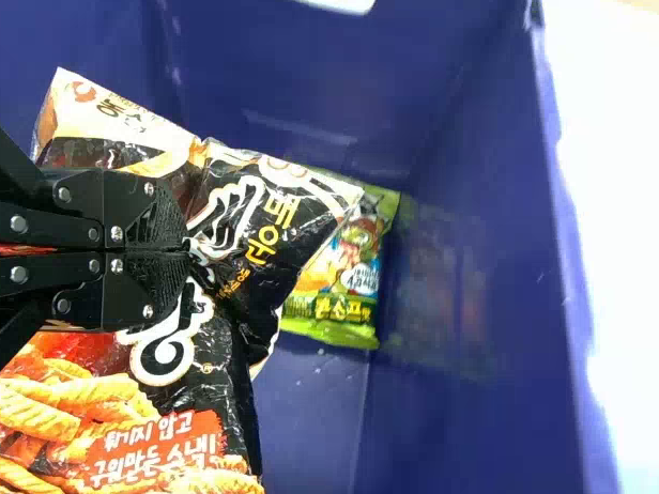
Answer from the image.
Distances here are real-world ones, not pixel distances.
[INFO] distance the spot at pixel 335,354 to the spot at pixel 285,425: 7.9 centimeters.
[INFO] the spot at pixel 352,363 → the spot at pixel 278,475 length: 11.8 centimeters.
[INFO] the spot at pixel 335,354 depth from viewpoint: 41.0 centimeters.
